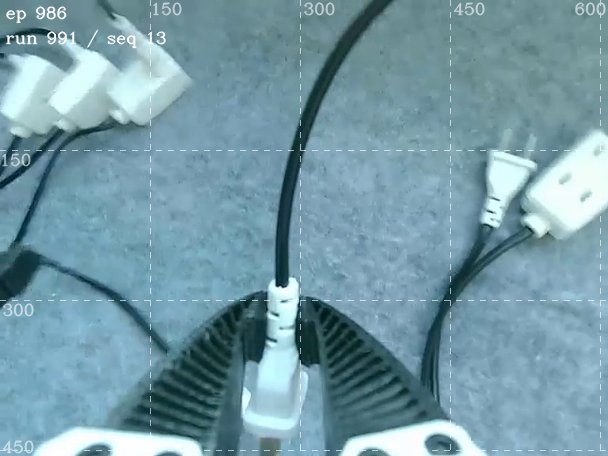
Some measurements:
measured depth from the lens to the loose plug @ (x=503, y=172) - 22 cm
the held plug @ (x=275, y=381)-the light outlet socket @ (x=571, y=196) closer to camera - the held plug
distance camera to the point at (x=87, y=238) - 29 cm
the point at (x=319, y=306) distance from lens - 13 cm
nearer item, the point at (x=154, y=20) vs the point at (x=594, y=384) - the point at (x=594, y=384)
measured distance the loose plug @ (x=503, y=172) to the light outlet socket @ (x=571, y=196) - 3 cm
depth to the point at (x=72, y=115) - 29 cm
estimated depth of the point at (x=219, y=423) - 8 cm
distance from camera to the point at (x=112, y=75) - 29 cm
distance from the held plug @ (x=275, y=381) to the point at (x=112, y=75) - 25 cm
